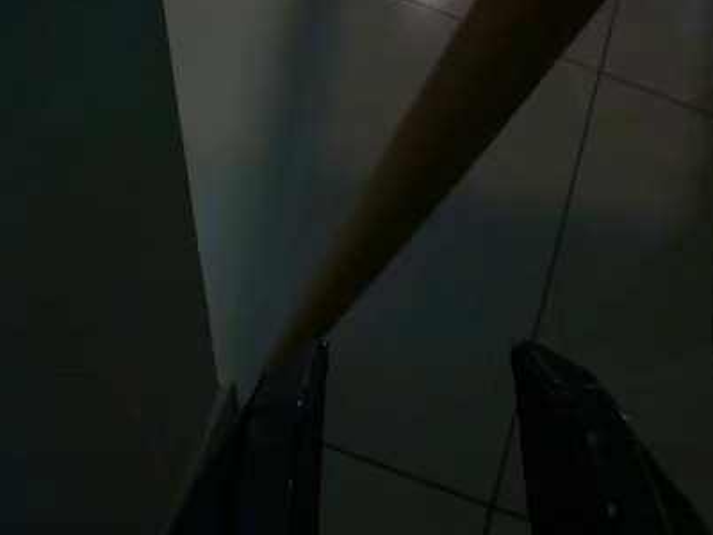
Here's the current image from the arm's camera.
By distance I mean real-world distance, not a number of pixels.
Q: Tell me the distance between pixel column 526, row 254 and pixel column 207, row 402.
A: Looks like 16.5 inches.
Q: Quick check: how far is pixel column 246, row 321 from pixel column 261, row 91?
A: My estimate is 11.3 inches.
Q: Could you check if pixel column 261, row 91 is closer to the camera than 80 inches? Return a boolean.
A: True
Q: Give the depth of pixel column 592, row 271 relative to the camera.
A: Roughly 33.3 inches from the viewpoint.
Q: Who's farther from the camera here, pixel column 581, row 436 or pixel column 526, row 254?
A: That's pixel column 526, row 254.
